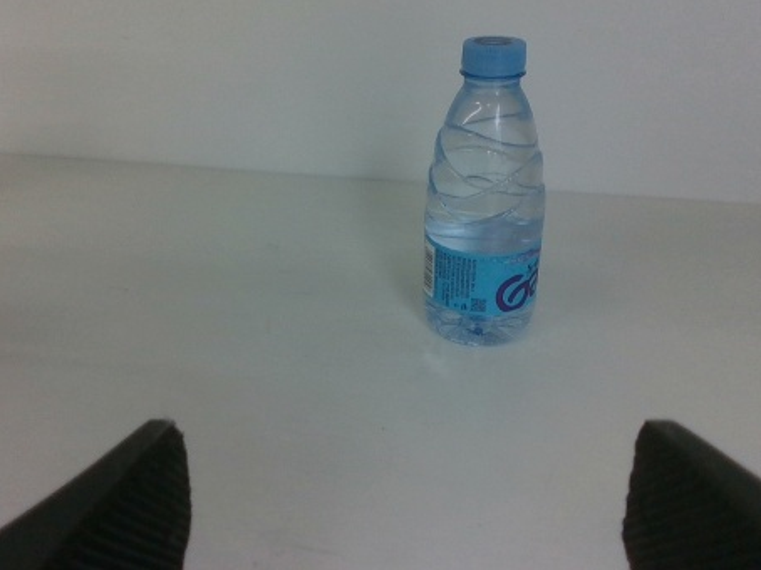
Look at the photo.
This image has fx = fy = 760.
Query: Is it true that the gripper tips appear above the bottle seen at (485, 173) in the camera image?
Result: No.
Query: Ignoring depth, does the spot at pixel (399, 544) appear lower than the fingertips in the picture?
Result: Yes.
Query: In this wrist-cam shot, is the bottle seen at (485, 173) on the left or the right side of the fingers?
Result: The bottle seen at (485, 173)? right.
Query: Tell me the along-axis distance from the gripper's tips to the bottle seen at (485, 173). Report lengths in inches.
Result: 10.7 inches or so.
